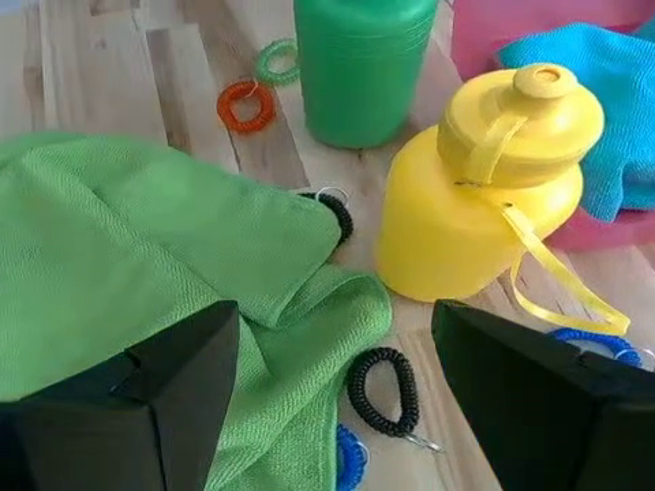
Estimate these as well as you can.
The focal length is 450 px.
Suppose the lens is sharp at the distance of the green bottle seen at [365, 62]. Is the yellow bottle seen at [485, 184] blurry from being behind the focus or in front of the focus? Answer in JSON.
Answer: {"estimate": "in front of the focus"}
In the camera image, is it false that the yellow bottle seen at [485, 184] isn't on the green bottle seen at [365, 62]'s right? Answer in JSON.
Answer: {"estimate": "yes"}
If a waterline drawn on the image rose steadily from its bottom edge, which of the green bottle seen at [365, 62] or the yellow bottle seen at [485, 184] would it reach first? Answer in JSON.
Answer: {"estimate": "the yellow bottle"}
If someone behind the camera can't find the green bottle seen at [365, 62], should I say check to the left or right of the yellow bottle seen at [485, 184]? Answer in JSON.
Answer: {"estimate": "left"}
When handing tools across in bottom-to-top image order, which of the yellow bottle seen at [485, 184] or the green bottle seen at [365, 62] passes over first? Answer in JSON.
Answer: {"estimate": "the yellow bottle"}
